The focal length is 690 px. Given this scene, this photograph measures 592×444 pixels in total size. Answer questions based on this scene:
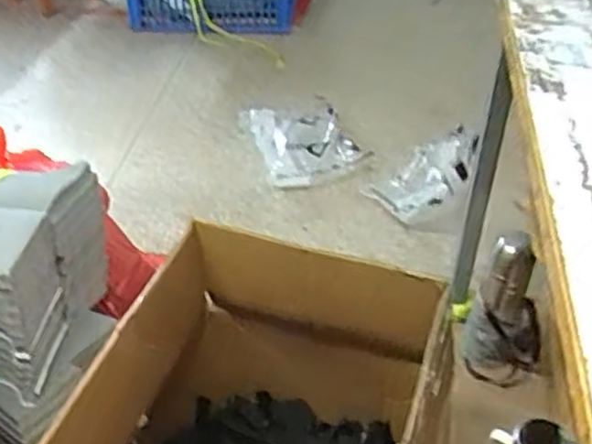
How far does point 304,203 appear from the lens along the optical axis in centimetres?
174.5

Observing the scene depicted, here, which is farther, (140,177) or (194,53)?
(194,53)

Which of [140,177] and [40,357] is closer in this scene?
[40,357]

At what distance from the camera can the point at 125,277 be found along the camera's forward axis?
112.8 cm

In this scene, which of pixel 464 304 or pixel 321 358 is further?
pixel 464 304

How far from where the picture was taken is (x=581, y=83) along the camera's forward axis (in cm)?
70.2

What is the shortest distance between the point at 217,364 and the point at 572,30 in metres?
0.70

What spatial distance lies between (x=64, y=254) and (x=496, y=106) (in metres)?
0.63

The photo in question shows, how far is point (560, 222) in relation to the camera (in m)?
0.53

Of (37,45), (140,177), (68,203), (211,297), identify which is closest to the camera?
(68,203)

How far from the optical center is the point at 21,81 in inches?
86.31

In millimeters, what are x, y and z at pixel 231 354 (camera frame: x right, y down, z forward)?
(-103, 211, 1095)

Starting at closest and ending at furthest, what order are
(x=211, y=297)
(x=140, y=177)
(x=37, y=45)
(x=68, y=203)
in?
1. (x=68, y=203)
2. (x=211, y=297)
3. (x=140, y=177)
4. (x=37, y=45)

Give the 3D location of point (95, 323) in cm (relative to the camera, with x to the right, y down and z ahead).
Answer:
(-29.2, 14.8, 99.3)

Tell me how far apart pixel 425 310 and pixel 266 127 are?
1.10 m

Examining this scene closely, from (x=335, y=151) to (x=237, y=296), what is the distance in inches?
36.03

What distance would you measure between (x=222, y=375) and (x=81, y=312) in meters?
0.28

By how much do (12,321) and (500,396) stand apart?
724mm

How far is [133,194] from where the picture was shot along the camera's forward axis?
1.80m

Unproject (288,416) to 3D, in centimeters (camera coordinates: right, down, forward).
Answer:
(-1.2, 30.6, 109.3)

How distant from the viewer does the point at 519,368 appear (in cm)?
112.1

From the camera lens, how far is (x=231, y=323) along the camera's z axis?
1.06 metres

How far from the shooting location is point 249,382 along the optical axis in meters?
1.11
